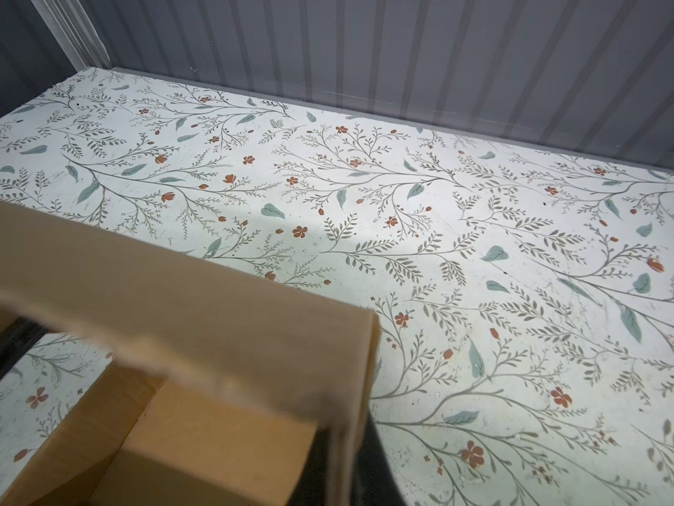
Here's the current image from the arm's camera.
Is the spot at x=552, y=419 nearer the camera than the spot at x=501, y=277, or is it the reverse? spot at x=552, y=419
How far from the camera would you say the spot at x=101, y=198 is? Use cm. 35.1
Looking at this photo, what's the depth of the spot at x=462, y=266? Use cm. 29.9
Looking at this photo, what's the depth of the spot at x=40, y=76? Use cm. 50.6
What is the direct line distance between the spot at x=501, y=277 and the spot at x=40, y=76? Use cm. 78.5
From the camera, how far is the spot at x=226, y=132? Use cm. 42.5
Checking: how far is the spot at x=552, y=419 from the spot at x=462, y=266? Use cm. 13.9
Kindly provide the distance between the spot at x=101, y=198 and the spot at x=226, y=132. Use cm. 17.6
